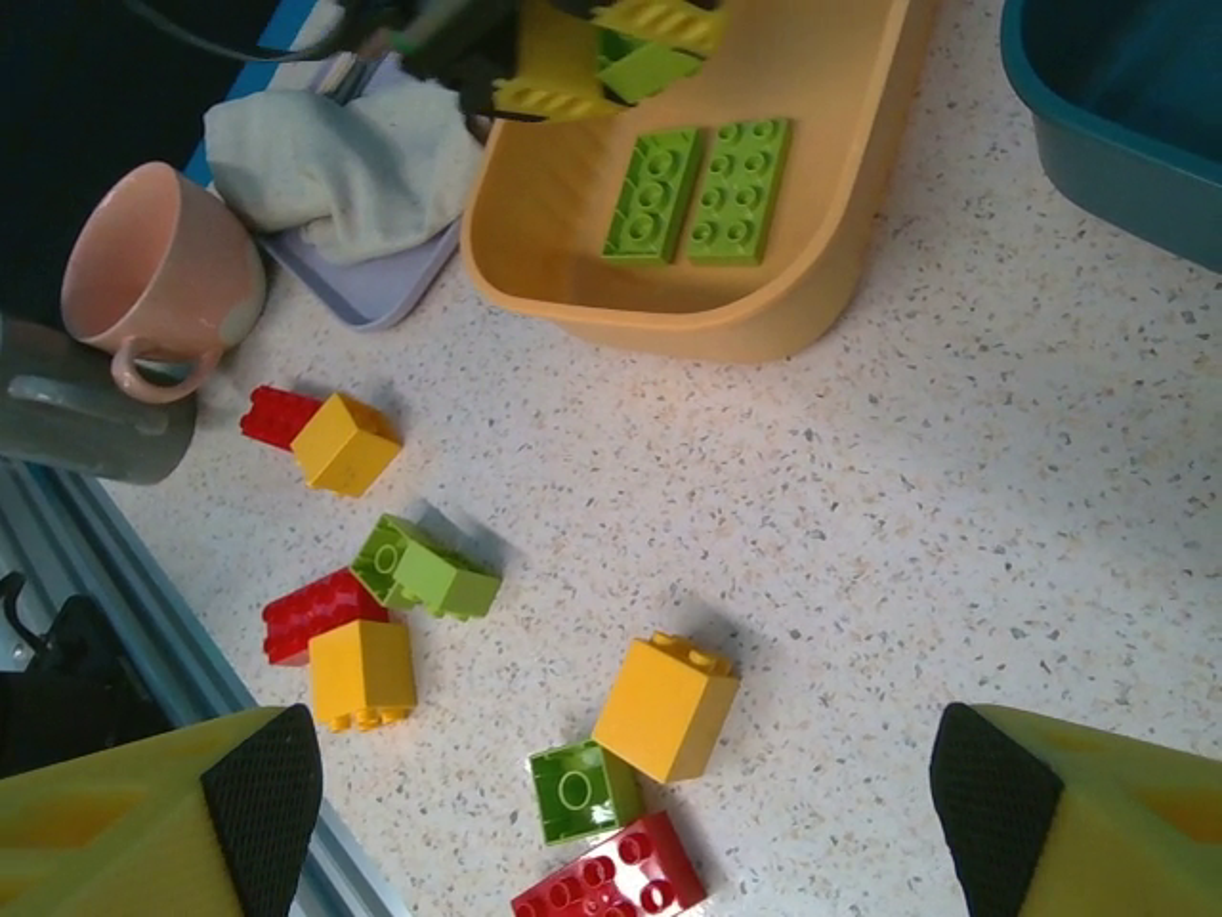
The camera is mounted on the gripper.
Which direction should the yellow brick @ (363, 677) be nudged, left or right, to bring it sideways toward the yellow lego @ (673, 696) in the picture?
right

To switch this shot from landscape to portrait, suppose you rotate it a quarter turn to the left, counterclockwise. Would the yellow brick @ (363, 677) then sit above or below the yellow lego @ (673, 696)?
below

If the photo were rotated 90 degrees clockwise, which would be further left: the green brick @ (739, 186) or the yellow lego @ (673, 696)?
the yellow lego

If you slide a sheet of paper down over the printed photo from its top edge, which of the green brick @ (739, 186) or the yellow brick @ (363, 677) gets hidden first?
the green brick

